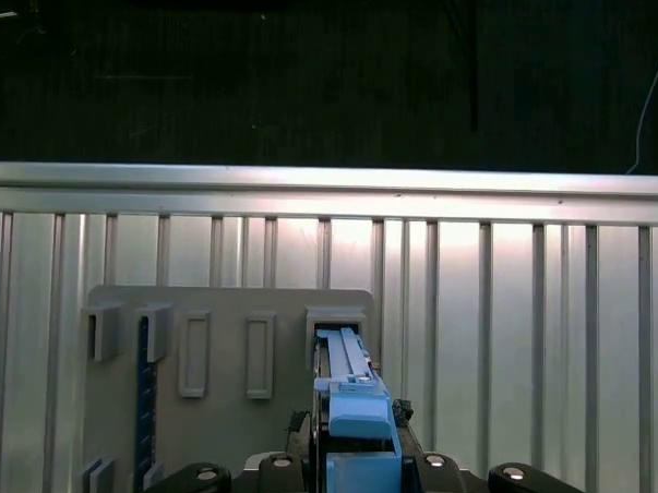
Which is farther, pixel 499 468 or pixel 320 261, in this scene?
pixel 320 261

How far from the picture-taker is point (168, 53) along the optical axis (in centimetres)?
113.7

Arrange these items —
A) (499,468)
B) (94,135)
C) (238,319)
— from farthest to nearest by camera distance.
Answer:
(94,135) > (238,319) > (499,468)

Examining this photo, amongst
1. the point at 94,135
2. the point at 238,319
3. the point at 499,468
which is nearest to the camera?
the point at 499,468

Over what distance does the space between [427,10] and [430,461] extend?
1.279 m

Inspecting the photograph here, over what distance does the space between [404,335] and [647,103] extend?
127.1 cm

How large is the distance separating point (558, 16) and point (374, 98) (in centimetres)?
55.9

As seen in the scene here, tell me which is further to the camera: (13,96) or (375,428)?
(13,96)

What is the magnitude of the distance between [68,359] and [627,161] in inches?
53.30

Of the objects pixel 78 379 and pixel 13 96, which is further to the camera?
pixel 13 96

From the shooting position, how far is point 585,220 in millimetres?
324

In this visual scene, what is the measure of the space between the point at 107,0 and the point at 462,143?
102.1 cm

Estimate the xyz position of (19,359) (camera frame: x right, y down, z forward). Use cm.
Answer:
(-22.8, 8.3, 30.9)

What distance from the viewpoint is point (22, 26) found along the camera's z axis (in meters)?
1.133

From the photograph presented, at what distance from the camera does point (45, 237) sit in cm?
31.4

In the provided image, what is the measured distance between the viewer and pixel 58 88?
113.2cm

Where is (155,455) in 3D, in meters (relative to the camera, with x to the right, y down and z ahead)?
(-0.123, 0.148, 0.301)

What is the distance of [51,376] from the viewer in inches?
12.17

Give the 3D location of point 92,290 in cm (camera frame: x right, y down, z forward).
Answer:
(-17.1, 3.2, 30.7)

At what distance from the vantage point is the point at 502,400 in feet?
1.042

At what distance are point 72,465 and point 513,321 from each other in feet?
1.114

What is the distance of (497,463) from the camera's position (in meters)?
0.315

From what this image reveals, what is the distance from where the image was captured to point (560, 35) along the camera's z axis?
1.182 metres
